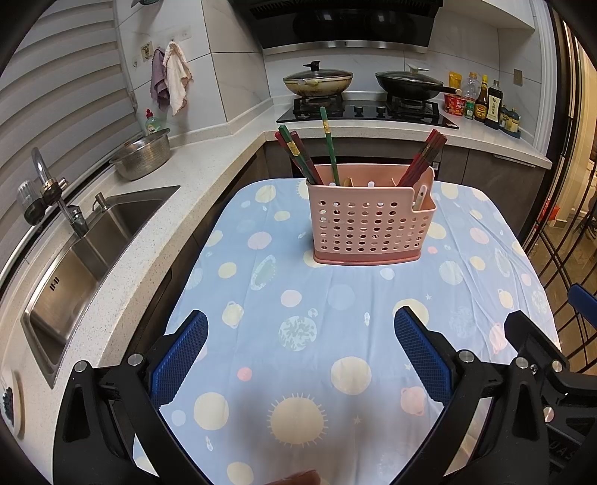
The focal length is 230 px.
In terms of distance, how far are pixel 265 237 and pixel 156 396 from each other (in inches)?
14.84

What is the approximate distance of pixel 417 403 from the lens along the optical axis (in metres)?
0.19

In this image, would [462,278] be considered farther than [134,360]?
Yes

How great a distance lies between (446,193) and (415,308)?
327 mm

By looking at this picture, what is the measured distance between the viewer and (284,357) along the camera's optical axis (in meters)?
0.26

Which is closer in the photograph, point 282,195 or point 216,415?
point 216,415

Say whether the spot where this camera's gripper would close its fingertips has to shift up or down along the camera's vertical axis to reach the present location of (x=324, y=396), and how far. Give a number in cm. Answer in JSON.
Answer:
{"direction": "down", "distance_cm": 14.4}

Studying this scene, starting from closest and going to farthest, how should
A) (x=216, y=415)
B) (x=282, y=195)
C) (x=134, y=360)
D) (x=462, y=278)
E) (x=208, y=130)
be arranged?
(x=134, y=360) < (x=216, y=415) < (x=462, y=278) < (x=282, y=195) < (x=208, y=130)

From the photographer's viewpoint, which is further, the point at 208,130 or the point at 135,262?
the point at 208,130

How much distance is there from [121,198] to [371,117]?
95.5cm

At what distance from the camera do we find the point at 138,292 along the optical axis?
0.29m

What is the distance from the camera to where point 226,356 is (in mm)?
267

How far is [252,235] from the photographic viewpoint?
1.417ft

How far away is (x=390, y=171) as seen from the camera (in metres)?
0.30

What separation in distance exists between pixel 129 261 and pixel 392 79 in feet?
3.49

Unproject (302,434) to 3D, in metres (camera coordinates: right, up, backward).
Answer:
(0.004, -0.214, -0.189)

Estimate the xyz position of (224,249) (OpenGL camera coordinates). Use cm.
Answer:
(-14.0, -1.4, -41.2)

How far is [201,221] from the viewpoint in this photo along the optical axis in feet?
1.54

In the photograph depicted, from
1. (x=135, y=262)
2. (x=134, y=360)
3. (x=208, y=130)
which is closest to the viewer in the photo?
(x=134, y=360)

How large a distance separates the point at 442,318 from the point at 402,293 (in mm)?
74

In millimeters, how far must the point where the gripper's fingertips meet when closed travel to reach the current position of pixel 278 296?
205

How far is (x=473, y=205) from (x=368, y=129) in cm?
43.4

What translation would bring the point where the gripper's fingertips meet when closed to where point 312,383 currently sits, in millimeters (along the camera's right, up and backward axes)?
(16, -132, -105)

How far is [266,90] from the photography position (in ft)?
3.56

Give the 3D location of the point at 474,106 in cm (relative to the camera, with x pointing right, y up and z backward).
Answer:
(91.9, 71.2, -77.8)

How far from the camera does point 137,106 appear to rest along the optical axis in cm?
71.4

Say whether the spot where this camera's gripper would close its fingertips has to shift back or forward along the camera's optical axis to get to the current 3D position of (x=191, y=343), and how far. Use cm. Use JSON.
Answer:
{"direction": "back", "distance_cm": 4.6}
